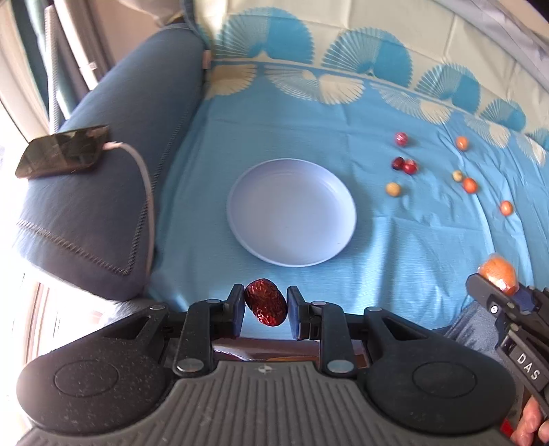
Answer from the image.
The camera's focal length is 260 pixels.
**Pick the farther one: the surface at (284, 145) or the surface at (276, 222).**
the surface at (284, 145)

**Ranking the surface at (96, 335) and the surface at (79, 198) by distance from the camera, which comes out farther?**
the surface at (79, 198)

**The surface at (372, 329) vs the surface at (291, 404): is the first one nearer the camera? Yes or no?**
no

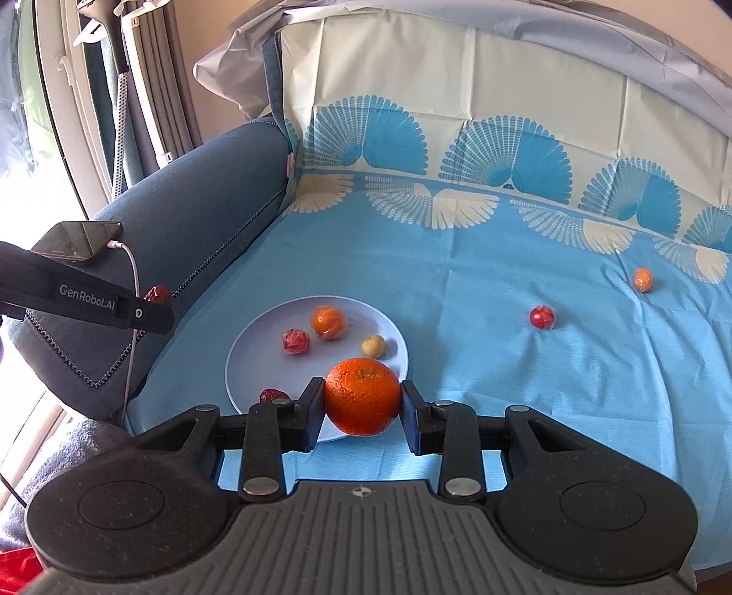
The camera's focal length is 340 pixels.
**Pick the farther one: the surface at (179, 367) or the surface at (508, 183).**
the surface at (508, 183)

**Ranking the surface at (195, 358) and the surface at (183, 428) by distance from the camera, which comes out farther?**
the surface at (195, 358)

**The surface at (138, 266) vs the surface at (625, 107): is the first one nearer the camera? Yes or no?**
yes

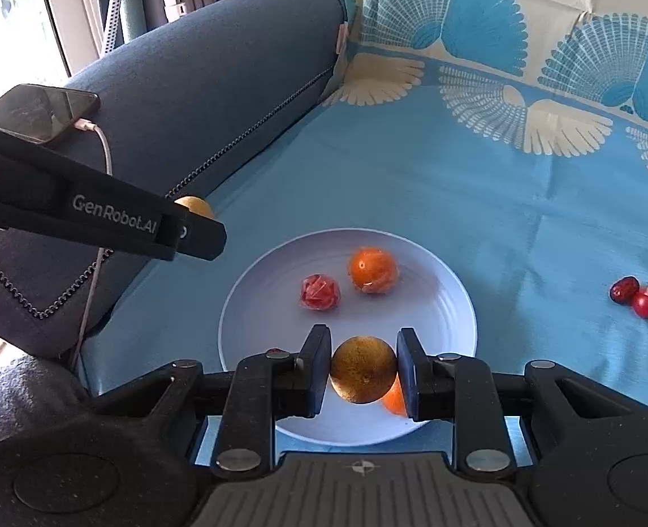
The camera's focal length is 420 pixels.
**Pick the farther one: the surface at (355, 318) or the surface at (414, 213).**
the surface at (414, 213)

**Ranking the surface at (332, 11) and the surface at (638, 159) by distance from the camera, which comes out farther?**
the surface at (332, 11)

